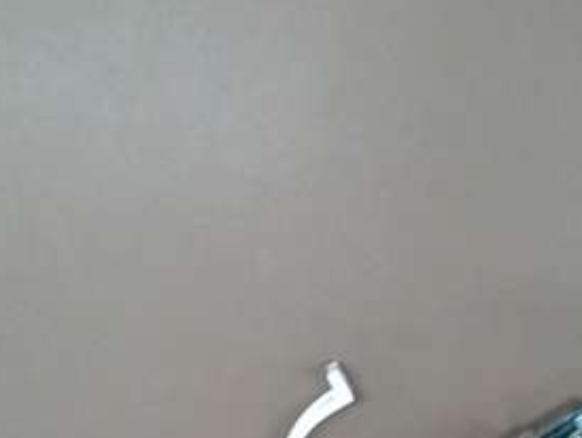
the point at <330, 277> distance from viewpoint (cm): 58.4
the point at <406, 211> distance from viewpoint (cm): 57.5
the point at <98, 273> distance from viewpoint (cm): 60.4
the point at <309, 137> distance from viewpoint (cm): 58.1
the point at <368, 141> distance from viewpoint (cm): 57.6
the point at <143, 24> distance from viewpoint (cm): 59.2
